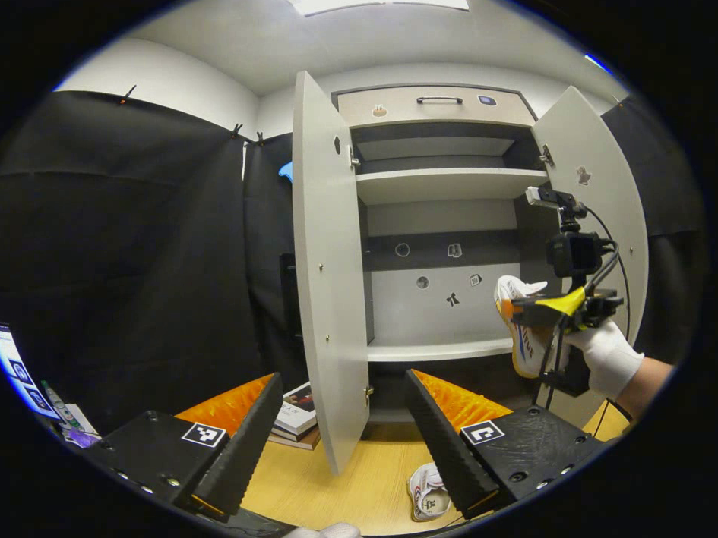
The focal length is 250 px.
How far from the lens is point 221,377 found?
738 mm

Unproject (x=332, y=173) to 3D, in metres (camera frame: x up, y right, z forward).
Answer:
(0.157, -0.037, 0.325)

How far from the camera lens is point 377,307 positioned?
29.29 inches

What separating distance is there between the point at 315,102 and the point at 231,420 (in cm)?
39.5

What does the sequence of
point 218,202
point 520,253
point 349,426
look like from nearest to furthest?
point 349,426, point 520,253, point 218,202

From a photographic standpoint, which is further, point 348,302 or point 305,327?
point 348,302

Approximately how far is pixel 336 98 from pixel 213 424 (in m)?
0.684

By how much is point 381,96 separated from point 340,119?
6.45 inches

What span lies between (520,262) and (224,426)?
2.617ft

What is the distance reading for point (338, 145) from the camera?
1.195 feet

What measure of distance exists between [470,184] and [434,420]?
568mm

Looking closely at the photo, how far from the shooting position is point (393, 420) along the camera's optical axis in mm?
444

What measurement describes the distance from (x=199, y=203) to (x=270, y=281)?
468 mm

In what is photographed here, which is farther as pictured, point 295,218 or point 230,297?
point 230,297

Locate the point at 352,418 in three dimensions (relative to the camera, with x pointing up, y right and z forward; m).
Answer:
(-0.282, -0.008, 0.332)

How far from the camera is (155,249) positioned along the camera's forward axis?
22.14 inches

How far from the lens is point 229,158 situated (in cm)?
85.1

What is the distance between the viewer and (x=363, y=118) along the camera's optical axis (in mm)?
452

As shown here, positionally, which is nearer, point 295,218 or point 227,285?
point 295,218

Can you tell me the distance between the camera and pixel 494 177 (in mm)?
437

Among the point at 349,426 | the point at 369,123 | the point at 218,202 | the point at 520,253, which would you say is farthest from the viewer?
the point at 218,202

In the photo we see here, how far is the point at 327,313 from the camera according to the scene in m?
0.271

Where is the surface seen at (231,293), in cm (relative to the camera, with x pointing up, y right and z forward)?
(-10.9, -50.4, 86.3)
